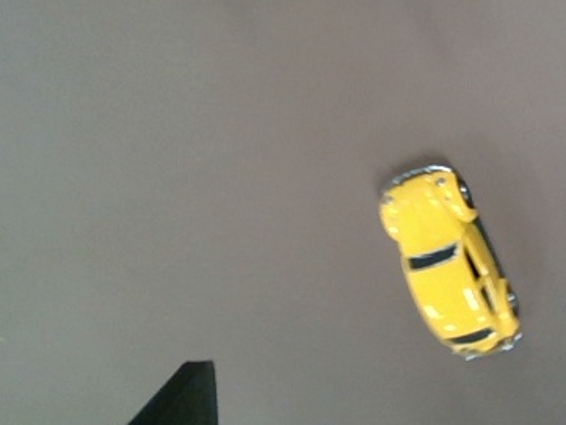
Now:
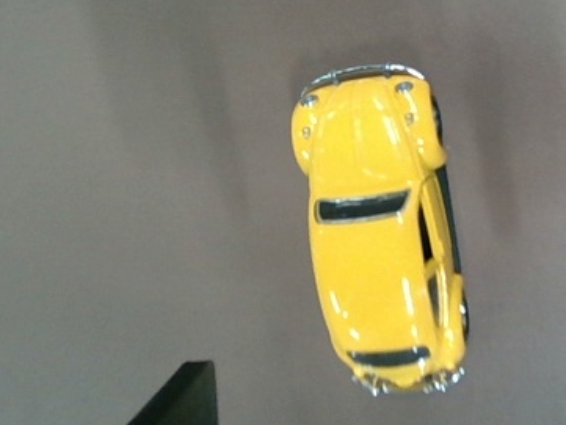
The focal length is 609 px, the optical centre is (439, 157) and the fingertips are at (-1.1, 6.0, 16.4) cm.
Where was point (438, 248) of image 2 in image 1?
[483, 269]
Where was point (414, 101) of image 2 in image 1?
[447, 188]
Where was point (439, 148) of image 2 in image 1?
[469, 209]
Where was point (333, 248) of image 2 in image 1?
[422, 283]
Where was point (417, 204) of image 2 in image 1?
[463, 248]
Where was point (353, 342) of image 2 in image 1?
[447, 333]
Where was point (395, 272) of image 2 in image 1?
[459, 290]
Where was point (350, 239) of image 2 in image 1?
[430, 276]
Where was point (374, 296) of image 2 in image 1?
[450, 305]
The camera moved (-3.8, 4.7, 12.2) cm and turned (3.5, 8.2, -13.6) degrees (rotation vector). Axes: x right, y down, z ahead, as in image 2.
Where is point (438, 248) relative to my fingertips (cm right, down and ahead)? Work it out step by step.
Same point in image 1: (483, 269)
Lens distortion: small
Without the rotation = (483, 269) rotated by (-3.5, -8.2, 13.6) degrees = (364, 305)
Parallax in x = 364 - 438 = -74 px
Pixels from centre = 364 - 439 = -75 px
Depth = (focal length × move right - pixels from centre × move ahead) / parallax = (609 × (-3.8) - (-75) × 12.2) / (-74) = (-2314.2 - (-915)) / (-74) = -1399.2 / (-74) = 18.9 cm
Right of the camera = (x - centre x) × depth / focal length = (438 - 439) × 18.9 / 609 = 0.0 cm
Down from the camera = (y - centre y) × depth / focal length = (248 - 157) × 18.9 / 609 = 2.8 cm
Offset = (right, down, depth) - fingertips = (0.0, 2.8, 18.9) - (-1.1, 6.0, 16.4) = (1.1, -3.2, 2.5) cm
Between the fingers? no
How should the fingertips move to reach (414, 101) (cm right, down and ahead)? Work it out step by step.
Same point in image 1: (447, 188)
Lens distortion: small
Without the rotation = (447, 188) rotated by (-3.5, -8.2, 13.6) degrees = (348, 216)
Parallax in y = 216 - 101 = 115 px
Pixels from centre = 216 - 157 = 59 px
Depth = (focal length × move down - pixels from centre × move ahead) / parallax = (609 × 4.7 - 59 × 12.2) / 115 = (2862.3 - 719.8) / 115 = 2142.5 / 115 = 18.6 cm
Right of the camera = (x - centre x) × depth / focal length = (414 - 439) × 18.6 / 609 = -0.8 cm
Down from the camera = (y - centre y) × depth / focal length = (101 - 157) × 18.6 / 609 = -1.7 cm
Offset = (right, down, depth) - fingertips = (-0.8, -1.7, 18.6) - (-1.1, 6.0, 16.4) = (0.3, -7.7, 2.2) cm
Between the fingers? no
